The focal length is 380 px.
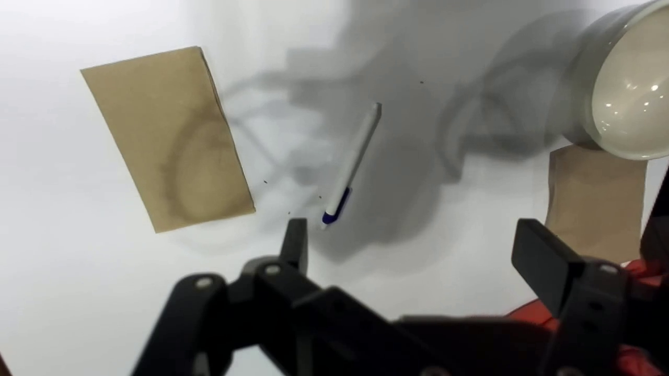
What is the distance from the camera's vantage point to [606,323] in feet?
0.281

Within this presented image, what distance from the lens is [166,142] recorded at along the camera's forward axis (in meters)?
0.356

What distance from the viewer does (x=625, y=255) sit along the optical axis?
1.505 ft

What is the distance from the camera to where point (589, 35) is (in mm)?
339

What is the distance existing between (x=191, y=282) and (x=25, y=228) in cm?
38.6

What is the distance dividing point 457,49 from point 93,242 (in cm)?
40.3

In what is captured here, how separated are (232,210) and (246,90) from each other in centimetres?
12.3

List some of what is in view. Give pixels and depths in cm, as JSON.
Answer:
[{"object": "bowl", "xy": [630, 72], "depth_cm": 35.3}, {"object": "pen", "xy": [353, 162], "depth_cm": 38.0}]

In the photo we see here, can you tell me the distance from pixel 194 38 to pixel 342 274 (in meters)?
0.284

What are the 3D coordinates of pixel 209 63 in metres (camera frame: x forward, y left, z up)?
(0.331, 0.110, 0.109)

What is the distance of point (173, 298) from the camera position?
0.101m

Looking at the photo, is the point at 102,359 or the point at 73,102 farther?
the point at 102,359

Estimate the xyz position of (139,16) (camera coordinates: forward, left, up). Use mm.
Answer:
(310, 159, 140)

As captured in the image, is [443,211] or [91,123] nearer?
[91,123]

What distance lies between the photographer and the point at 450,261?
0.444 metres

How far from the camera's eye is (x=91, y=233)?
39.1 centimetres

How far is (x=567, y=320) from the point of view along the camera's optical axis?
8.6cm

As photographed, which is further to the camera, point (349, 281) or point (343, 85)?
point (349, 281)
